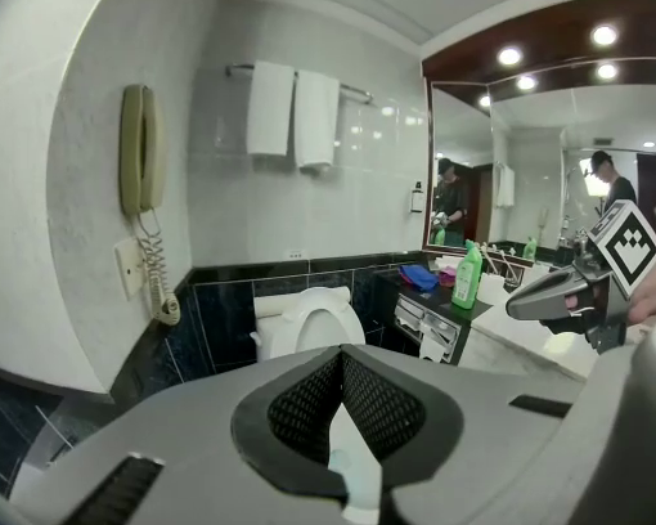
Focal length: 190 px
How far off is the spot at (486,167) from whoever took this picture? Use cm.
102.1 centimetres

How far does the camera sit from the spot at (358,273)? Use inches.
37.7 inches

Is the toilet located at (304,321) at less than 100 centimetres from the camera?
Yes

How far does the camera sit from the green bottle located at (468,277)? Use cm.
58.0 centimetres

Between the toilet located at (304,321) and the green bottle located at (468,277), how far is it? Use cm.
57.9 centimetres

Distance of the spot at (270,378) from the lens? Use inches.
3.0 inches

